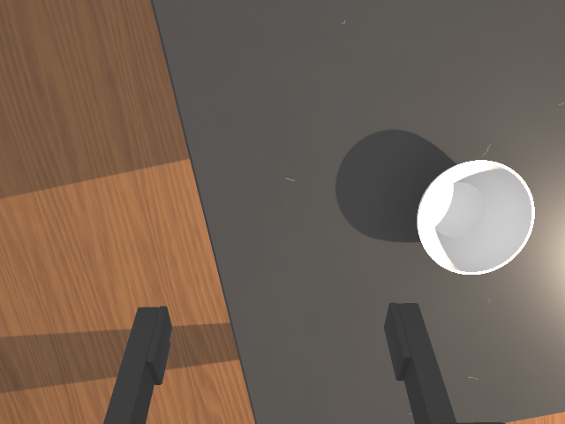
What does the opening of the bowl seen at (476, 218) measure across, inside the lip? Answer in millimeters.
80
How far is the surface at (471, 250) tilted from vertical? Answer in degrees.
32
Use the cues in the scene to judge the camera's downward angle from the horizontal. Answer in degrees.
79
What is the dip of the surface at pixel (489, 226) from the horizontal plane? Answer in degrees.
54
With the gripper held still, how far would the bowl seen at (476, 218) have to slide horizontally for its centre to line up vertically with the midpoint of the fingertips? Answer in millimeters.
141
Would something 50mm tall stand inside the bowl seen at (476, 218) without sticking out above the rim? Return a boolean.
false
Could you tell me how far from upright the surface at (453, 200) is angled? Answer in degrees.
90
